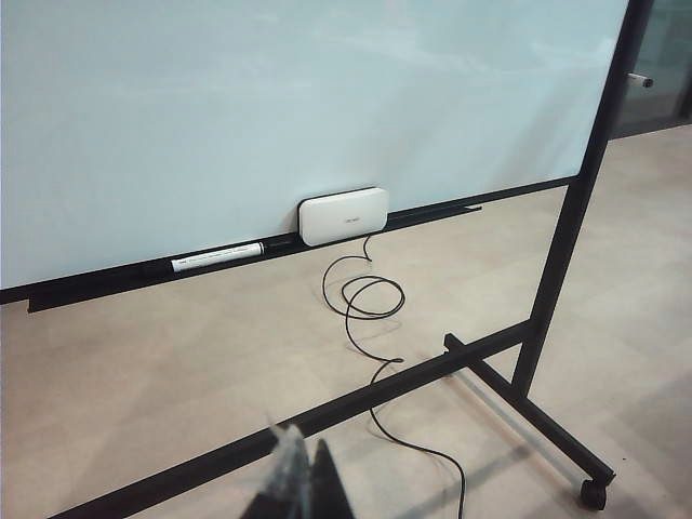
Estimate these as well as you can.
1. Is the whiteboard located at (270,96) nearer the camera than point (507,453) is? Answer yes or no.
Yes
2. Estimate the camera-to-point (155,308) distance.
5.4 feet
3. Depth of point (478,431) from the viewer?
4.1 feet
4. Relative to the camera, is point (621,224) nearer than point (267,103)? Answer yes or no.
No
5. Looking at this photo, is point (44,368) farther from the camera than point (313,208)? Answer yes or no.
Yes
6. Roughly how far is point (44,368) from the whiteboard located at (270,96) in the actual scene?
4.1 feet
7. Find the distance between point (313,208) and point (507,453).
2.9 feet
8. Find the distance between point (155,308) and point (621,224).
7.0 feet
